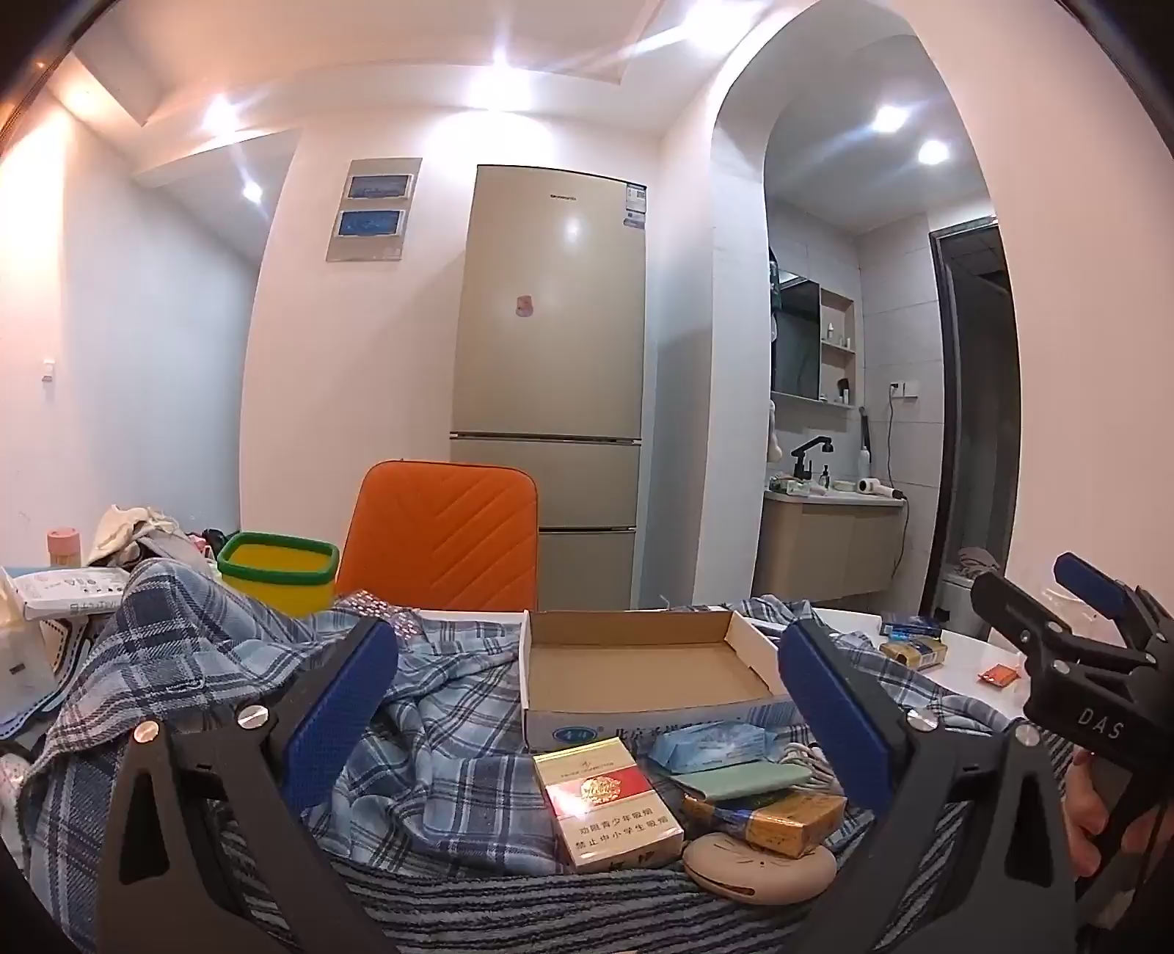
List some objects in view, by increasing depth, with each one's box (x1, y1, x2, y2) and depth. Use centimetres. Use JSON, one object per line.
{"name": "gold box", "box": [683, 791, 846, 859], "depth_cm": 16.0}
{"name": "gold box", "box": [534, 738, 683, 873], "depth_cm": 18.5}
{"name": "blue tissue pack", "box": [649, 721, 768, 775], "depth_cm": 26.5}
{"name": "yellow green plastic basket", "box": [217, 532, 340, 617], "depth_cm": 37.6}
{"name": "gold box", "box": [879, 637, 948, 670], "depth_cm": 39.2}
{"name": "open cardboard box", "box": [519, 611, 791, 754], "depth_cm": 41.2}
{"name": "orange chair", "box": [337, 461, 539, 611], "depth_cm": 75.0}
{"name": "beige refrigerator", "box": [451, 166, 646, 609], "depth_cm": 117.2}

